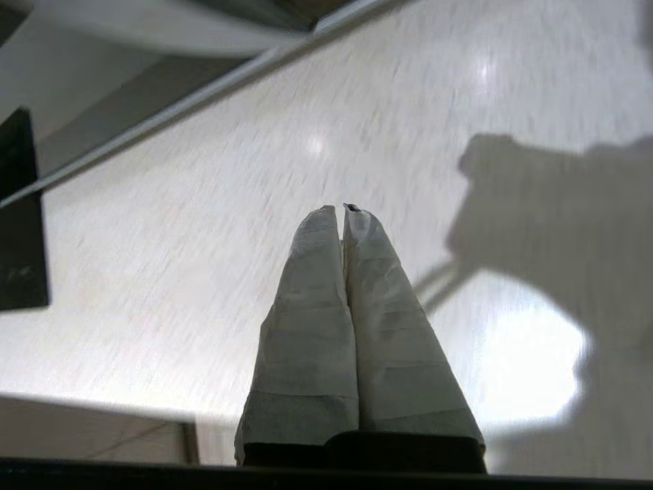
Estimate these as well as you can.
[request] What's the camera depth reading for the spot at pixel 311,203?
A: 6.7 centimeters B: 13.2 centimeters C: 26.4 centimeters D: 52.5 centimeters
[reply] C
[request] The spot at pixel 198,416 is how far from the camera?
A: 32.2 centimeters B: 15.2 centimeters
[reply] A
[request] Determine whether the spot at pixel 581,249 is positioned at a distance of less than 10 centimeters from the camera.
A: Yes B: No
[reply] B
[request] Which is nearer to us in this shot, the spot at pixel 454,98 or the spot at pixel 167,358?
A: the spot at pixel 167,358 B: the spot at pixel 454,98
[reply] B
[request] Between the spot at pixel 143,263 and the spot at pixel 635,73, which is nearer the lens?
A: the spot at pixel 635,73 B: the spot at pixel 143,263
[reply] A
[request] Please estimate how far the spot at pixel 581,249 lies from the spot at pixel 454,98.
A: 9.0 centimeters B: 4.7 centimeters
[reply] A
